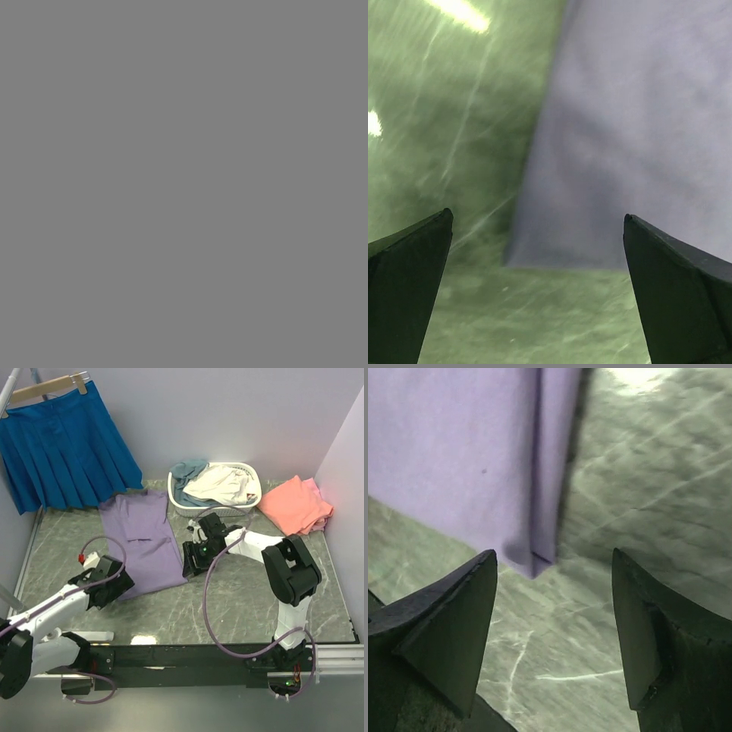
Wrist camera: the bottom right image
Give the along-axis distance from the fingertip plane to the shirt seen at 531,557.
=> 8 millimetres.
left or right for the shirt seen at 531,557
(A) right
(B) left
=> B
